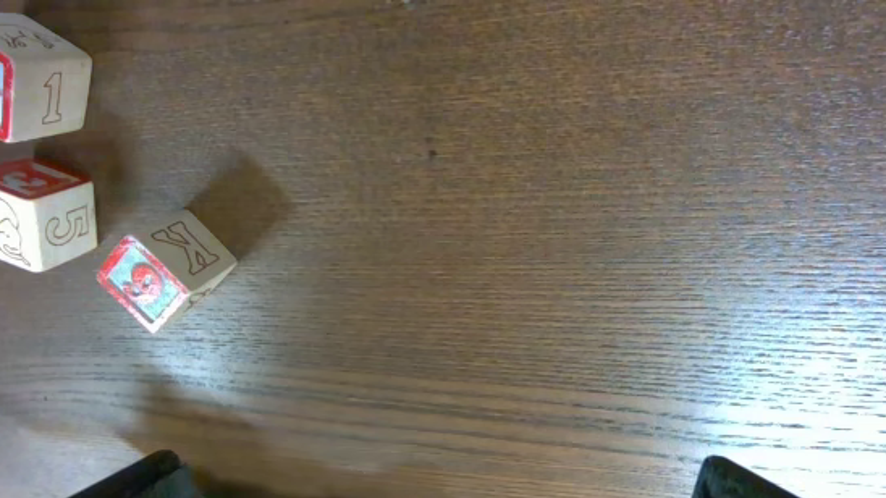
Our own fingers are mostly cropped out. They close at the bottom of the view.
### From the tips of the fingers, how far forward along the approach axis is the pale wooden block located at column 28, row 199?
10.8 centimeters

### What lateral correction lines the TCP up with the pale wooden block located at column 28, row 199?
14.6 centimeters left

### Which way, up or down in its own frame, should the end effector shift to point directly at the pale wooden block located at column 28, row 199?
up

